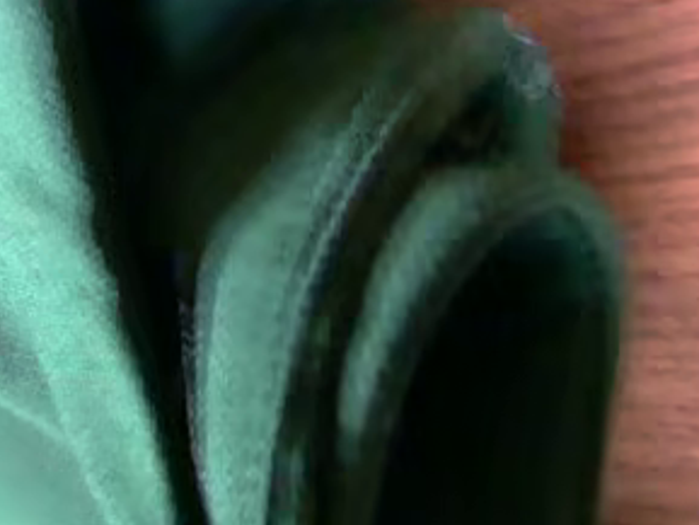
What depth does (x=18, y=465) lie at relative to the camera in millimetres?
149

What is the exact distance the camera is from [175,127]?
108mm

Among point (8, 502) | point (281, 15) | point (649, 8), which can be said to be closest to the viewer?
point (649, 8)

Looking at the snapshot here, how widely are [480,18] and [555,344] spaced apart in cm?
3.7

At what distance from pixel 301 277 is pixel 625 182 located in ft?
0.113

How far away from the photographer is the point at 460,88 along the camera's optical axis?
0.277ft

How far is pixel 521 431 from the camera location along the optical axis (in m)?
0.096

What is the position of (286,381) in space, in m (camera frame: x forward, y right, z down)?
(0.079, -0.006, 0.012)

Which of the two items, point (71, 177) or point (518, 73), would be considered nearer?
point (518, 73)

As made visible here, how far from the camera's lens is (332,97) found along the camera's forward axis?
8.7 cm

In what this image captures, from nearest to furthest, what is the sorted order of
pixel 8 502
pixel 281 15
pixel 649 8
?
1. pixel 649 8
2. pixel 281 15
3. pixel 8 502

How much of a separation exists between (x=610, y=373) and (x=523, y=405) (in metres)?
0.010

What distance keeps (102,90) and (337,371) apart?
0.060 m

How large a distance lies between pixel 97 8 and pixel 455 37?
0.180ft

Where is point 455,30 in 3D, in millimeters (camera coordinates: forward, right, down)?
(85, 11, -25)

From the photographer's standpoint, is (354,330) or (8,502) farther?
(8,502)

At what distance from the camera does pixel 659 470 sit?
89 millimetres

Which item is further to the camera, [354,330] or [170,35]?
[170,35]

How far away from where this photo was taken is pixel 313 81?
9.2cm

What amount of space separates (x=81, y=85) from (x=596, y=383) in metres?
0.080

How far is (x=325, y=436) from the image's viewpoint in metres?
0.079

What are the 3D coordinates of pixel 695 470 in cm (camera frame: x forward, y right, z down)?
(8.7, 3.6, 2.2)

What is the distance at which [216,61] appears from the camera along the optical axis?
104mm
